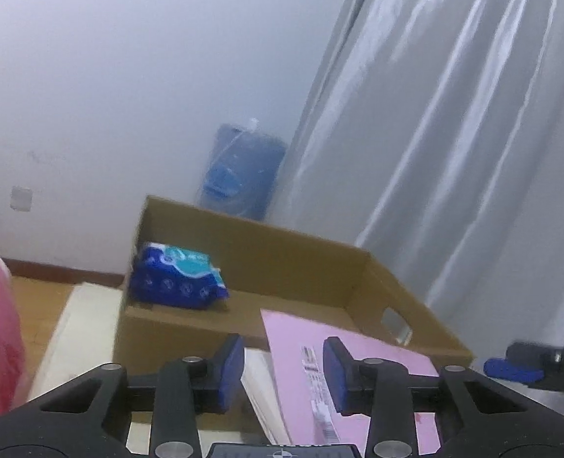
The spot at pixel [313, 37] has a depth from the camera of 110.7 cm.
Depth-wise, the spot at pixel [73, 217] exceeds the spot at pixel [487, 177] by 55.5 cm.
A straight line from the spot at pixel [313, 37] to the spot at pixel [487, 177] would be 80.3 cm long.
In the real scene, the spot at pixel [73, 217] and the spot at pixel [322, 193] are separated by 86.9 cm, point to point.
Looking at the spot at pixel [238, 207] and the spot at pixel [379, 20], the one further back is the spot at pixel [238, 207].
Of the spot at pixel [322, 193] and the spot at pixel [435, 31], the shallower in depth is the spot at pixel [435, 31].
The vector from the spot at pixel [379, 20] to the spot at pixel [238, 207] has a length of 68.3 cm.
